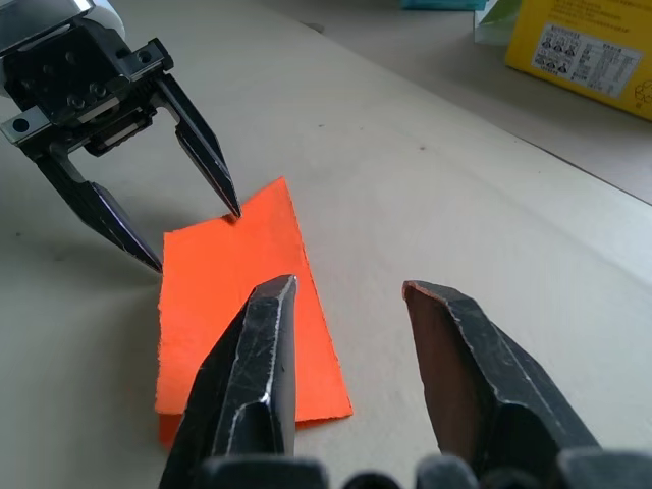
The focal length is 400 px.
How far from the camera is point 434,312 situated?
82 millimetres

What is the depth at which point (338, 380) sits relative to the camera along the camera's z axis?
165 millimetres

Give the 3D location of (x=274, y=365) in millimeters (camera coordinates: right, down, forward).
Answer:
(-8, 20, 64)

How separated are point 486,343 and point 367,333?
10.9 cm

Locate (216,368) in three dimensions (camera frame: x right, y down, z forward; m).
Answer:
(-0.018, 0.021, 0.065)

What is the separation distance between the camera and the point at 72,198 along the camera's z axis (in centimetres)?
18.1

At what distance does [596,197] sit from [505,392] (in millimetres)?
225

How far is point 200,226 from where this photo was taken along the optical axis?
20.8 centimetres

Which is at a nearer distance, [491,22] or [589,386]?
[589,386]

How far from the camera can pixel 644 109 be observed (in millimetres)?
283

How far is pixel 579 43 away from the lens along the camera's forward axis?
291 mm

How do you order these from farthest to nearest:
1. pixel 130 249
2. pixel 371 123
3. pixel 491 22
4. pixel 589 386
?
pixel 491 22 → pixel 371 123 → pixel 130 249 → pixel 589 386

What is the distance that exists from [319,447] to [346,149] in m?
0.18

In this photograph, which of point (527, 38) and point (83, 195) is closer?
point (83, 195)

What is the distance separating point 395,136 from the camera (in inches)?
10.87

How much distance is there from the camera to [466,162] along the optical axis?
256mm

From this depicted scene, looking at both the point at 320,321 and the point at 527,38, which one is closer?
the point at 320,321

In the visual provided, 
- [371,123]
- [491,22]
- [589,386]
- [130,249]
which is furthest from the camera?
[491,22]

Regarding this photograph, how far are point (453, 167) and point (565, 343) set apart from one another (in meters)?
0.12

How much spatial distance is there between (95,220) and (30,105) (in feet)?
0.18

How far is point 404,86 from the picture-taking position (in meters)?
0.32

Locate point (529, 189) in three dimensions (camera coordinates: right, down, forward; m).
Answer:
(0.123, -0.031, 0.239)

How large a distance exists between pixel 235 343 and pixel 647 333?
190mm
